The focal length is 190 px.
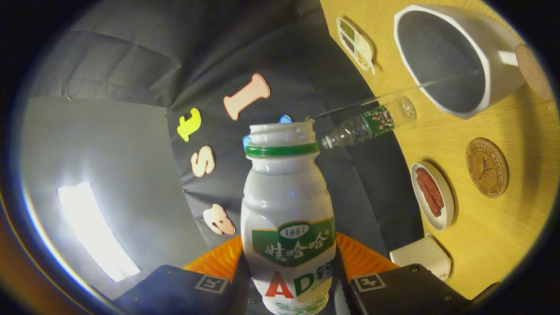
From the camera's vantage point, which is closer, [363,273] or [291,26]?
[363,273]

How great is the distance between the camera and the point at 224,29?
2.105ft

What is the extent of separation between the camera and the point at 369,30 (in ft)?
0.771

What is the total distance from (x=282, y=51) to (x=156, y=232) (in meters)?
1.446

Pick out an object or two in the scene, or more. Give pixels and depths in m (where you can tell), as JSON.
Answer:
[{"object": "white cup", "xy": [450, 60]}, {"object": "round brown coaster", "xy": [487, 167]}, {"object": "white divided tray", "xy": [356, 44], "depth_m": 0.348}, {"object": "white bottle", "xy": [289, 220], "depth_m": 0.082}, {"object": "white square dish", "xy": [423, 255], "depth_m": 0.294}, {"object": "wooden table", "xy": [498, 242]}]

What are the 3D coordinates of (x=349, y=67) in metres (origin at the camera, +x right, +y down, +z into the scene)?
(0.287, -0.441, 0.665)

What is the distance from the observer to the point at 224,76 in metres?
0.883

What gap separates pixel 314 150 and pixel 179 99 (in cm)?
119.4

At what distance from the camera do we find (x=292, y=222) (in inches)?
3.22

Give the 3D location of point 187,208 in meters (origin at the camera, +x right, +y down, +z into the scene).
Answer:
(-0.659, 0.409, 1.151)

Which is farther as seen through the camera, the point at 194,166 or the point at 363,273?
the point at 194,166

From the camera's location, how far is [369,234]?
2.124ft

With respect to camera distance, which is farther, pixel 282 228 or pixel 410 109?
pixel 410 109

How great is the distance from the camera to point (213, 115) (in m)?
0.962

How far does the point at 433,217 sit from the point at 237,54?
109.3cm

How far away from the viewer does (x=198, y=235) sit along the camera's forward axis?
1143 mm

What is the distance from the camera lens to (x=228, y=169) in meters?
0.945

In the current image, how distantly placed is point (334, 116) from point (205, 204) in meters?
0.923
